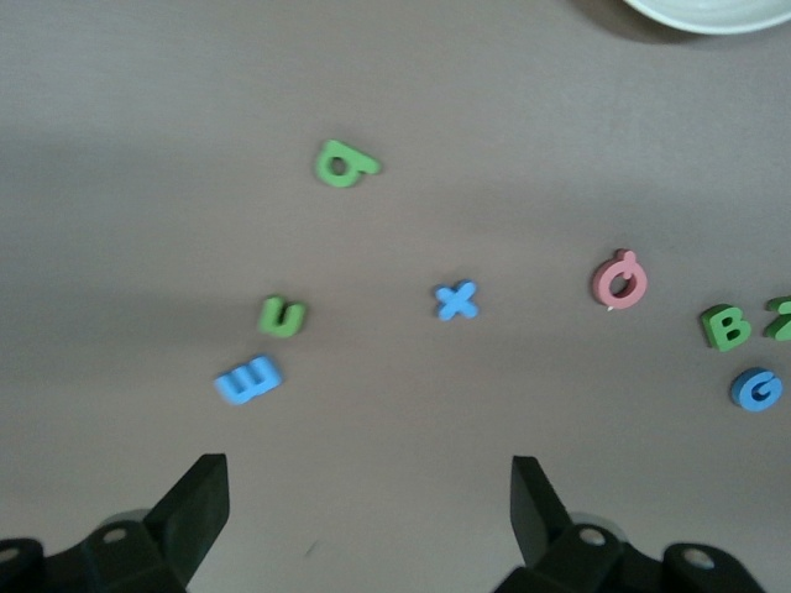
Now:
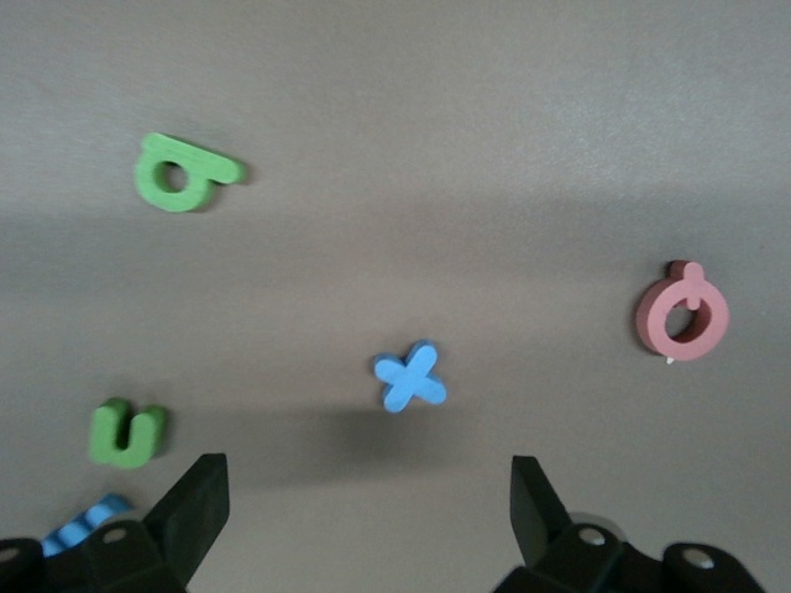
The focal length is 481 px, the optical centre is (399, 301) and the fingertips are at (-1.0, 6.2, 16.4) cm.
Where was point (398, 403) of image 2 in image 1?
[447, 315]
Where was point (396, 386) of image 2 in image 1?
[447, 304]
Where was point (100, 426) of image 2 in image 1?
[267, 310]
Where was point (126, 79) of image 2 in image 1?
[320, 107]
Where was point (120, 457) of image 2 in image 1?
[276, 330]
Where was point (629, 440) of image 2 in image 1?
[579, 354]
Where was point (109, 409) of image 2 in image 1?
[274, 300]
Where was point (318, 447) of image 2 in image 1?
[394, 337]
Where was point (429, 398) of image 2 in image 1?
[466, 314]
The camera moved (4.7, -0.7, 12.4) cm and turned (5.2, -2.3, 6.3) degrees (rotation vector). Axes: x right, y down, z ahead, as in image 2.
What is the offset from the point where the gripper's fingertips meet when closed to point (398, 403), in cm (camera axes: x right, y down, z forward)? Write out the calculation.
Match in image 1: (447, 315)
Lens distortion: small
Corrected for the turn = (447, 315) rotated by (-5.2, 2.3, -6.3) degrees = (471, 353)
Shift in x = 471 − 398 = 73 px
Pixels from centre = 471 − 399 = 72 px
Depth = (focal length × move right − pixels from centre × move ahead) ÷ shift = (481 × 4.7 − 72 × 12.4) ÷ 73 = (2260.7 − 892.8) ÷ 73 = 1367.9 ÷ 73 = 18.7 cm
Right of the camera = (x − centre x) × depth ÷ focal length = (398 − 399) × 18.7 ÷ 481 = 0.0 cm
Down from the camera = (y − centre y) × depth ÷ focal length = (403 − 301) × 18.7 ÷ 481 = 4.0 cm
From the fingertips = (right, down, depth) − fingertips = (0.0, 4.0, 18.7) − (-1.0, 6.2, 16.4) = (1.0, -2.2, 2.3) cm
If I closed now, would that point be between the fingertips? no
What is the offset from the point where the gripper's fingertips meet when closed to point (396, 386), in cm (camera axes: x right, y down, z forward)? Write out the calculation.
Match in image 1: (447, 304)
Lens distortion: small
Corrected for the turn = (447, 304) rotated by (-5.2, 2.3, -6.3) degrees = (469, 341)
Shift in x = 469 − 396 = 73 px
Pixels from centre = 469 − 399 = 70 px
Depth = (focal length × move right − pixels from centre × move ahead) ÷ shift = (481 × 4.7 − 70 × 12.4) ÷ 73 = (2260.7 − 868) ÷ 73 = 1392.7 ÷ 73 = 19.1 cm
Right of the camera = (x − centre x) × depth ÷ focal length = (396 − 399) × 19.1 ÷ 481 = -0.1 cm
Down from the camera = (y − centre y) × depth ÷ focal length = (386 − 301) × 19.1 ÷ 481 = 3.4 cm
From the fingertips = (right, down, depth) − fingertips = (-0.1, 3.4, 19.1) − (-1.0, 6.2, 16.4) = (0.9, -2.8, 2.7) cm
If I closed now, would that point be between the fingertips? no
